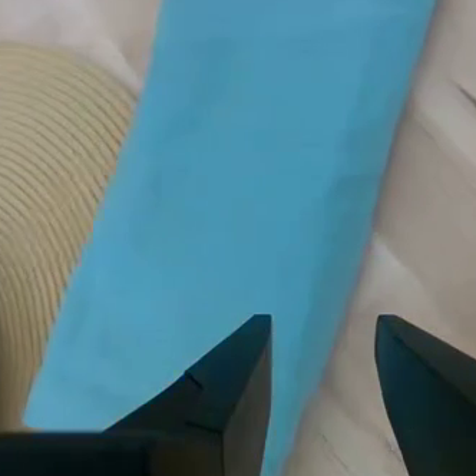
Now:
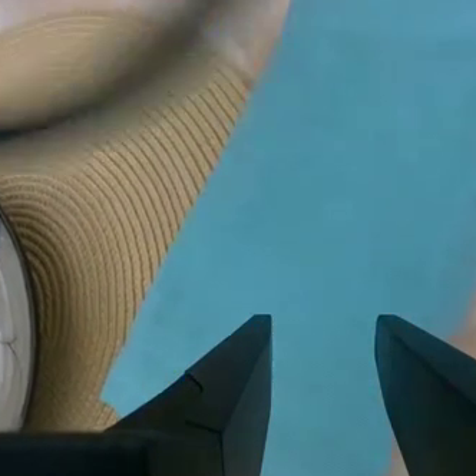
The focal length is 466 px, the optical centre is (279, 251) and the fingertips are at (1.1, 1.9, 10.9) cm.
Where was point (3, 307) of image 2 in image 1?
out of view
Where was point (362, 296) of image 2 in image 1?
[255, 292]
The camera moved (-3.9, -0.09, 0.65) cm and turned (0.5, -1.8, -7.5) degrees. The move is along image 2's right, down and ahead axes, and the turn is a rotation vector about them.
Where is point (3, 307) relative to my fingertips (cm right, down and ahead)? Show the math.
Same point in image 1: out of view, so can't triangulate
Depth by eye ≈ 23.7 cm
Right of the camera ≈ -14.2 cm
Down from the camera ≈ 2.9 cm
From the fingertips = (right, down, depth) − fingertips = (-14.2, 2.9, 23.7) − (1.1, 1.9, 10.9) = (-15.3, 1.0, 12.8) cm
If I closed now, would that point be between the fingertips? no
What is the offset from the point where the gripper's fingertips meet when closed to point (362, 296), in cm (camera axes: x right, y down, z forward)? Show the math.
Same point in image 1: (255, 292)
Lens distortion: small
With the camera's turn undone = (255, 292) rotated by (-0.5, 1.8, 7.5) degrees = (264, 294)
Shift in x = 264 − 362 = -98 px
Pixels from centre = 264 − 279 = -15 px
Depth = (focal length × move right − pixels from centre × move ahead) ÷ shift = (466 × (-3.9) − (-15) × 0.65) ÷ (-98) = (-1817.4 − (-9.75)) ÷ (-98) = -1807.65 ÷ (-98) = 18.4 cm
Right of the camera = (x − centre x) × depth ÷ focal length = (362 − 279) × 18.4 ÷ 466 = 3.3 cm
Down from the camera = (y − centre y) × depth ÷ focal length = (296 − 251) × 18.4 ÷ 466 = 1.8 cm
From the fingertips = (right, down, depth) − fingertips = (3.3, 1.8, 18.4) − (1.1, 1.9, 10.9) = (2.2, -0.1, 7.5) cm
If I closed now, would that point be between the fingertips? no
